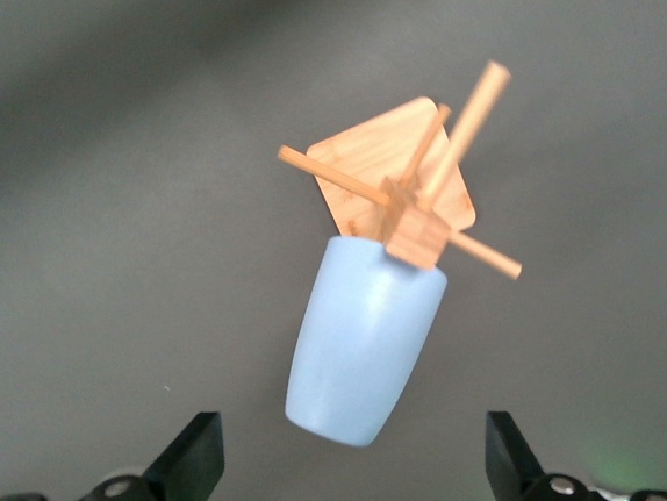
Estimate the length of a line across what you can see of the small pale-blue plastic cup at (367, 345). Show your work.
True size ≈ 6.6 cm
Edges: (303, 322), (415, 362)
Size in the image = √((415 - 303)² + (362 - 322)²) = 119 px
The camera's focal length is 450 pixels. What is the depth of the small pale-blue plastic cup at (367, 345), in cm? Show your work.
Depth = focal length × true size / size in the image = 450 × 6.6 / 119 = 25.0 cm
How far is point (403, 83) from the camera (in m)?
0.53
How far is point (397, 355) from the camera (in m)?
0.24
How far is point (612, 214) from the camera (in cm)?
56.3
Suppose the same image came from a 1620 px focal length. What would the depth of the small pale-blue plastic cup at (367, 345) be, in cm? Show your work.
Depth = focal length × true size / size in the image = 1620 × 6.6 / 119 = 89.8 cm
